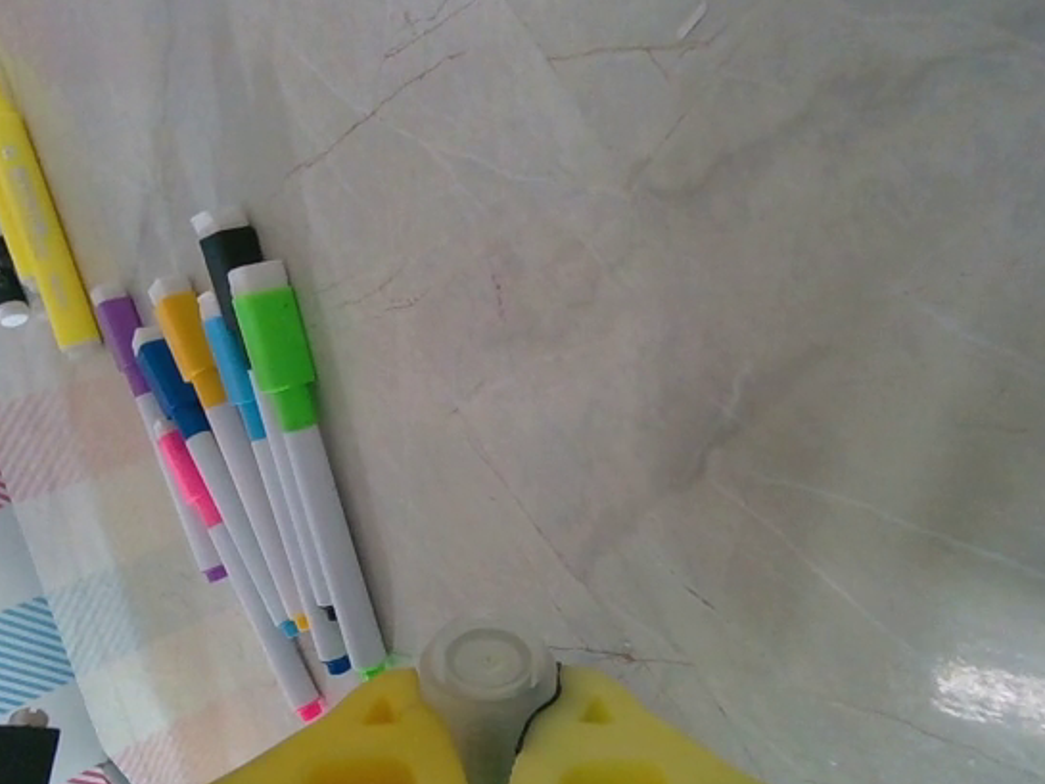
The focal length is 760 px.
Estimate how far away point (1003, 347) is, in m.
0.08
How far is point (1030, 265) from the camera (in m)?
0.08
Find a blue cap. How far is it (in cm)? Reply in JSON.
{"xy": [177, 397], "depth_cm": 24.5}
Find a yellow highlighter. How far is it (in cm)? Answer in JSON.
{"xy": [6, 138], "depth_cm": 29.1}
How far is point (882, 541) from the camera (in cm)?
9.7
